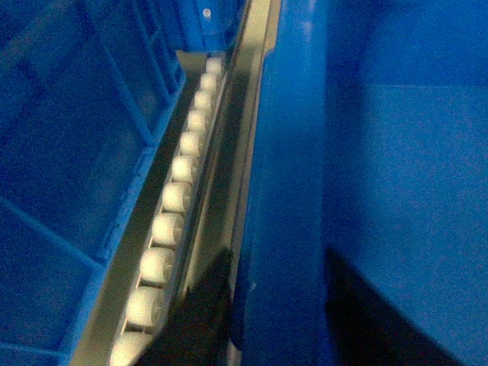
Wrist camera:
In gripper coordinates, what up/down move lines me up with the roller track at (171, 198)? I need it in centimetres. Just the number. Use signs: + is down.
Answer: +9.7
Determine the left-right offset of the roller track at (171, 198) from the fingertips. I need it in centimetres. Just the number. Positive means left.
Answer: +8.8
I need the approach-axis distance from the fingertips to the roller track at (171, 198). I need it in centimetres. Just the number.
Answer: 19.1
